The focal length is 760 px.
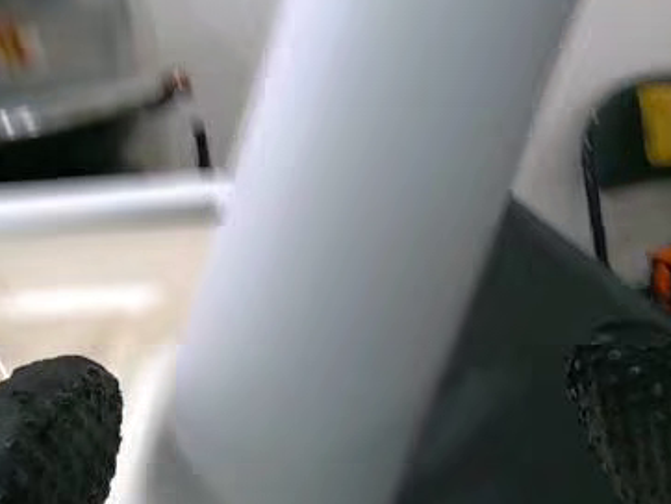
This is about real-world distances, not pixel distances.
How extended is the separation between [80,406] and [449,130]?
0.171 ft

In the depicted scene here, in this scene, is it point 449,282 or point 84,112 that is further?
point 84,112

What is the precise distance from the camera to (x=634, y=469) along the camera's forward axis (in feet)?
0.276

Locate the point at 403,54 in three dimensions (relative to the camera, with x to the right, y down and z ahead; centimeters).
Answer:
(0.7, -2.1, 8.5)

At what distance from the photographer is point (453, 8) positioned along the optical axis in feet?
0.272

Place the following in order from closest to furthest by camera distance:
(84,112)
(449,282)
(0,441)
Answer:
(0,441), (449,282), (84,112)

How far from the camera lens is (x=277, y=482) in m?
0.093

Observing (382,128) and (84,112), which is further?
(84,112)

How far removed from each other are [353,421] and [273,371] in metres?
0.012

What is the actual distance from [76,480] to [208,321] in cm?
2.7

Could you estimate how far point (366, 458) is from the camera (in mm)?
95

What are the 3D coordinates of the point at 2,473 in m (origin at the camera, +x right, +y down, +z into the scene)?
(-0.030, 0.020, 0.065)

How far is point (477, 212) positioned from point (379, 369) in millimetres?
23

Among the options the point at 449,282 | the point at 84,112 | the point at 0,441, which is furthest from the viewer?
the point at 84,112

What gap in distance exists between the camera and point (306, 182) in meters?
0.090

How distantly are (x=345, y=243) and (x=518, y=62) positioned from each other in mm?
28

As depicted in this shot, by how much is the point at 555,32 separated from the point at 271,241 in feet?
0.134

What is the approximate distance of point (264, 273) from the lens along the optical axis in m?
0.093

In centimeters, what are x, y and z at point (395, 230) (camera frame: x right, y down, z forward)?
(0.7, -0.2, 9.0)

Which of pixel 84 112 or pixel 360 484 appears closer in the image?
pixel 360 484

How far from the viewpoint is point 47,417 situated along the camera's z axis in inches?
2.95

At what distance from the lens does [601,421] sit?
0.092 meters

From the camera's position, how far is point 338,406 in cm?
9.2
